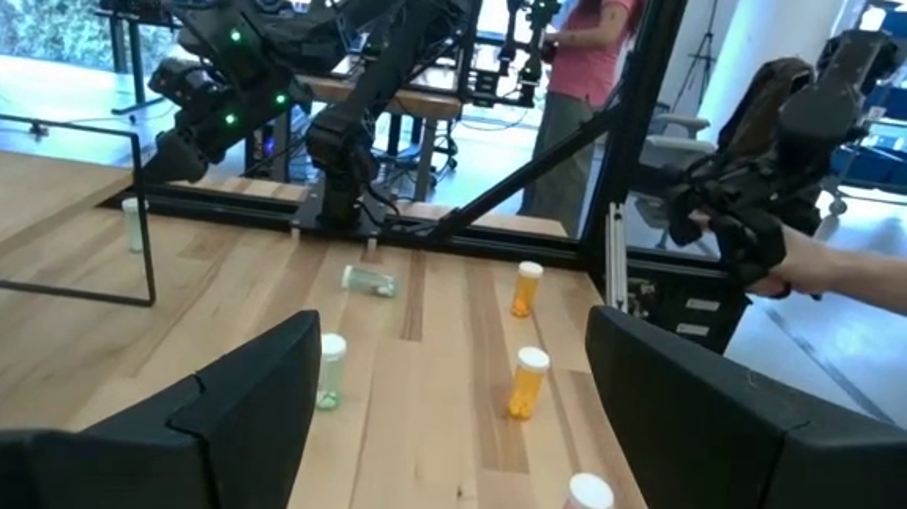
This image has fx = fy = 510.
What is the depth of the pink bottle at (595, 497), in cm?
31.0
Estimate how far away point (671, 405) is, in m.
0.078
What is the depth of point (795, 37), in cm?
359.1
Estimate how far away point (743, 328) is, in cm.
243.5
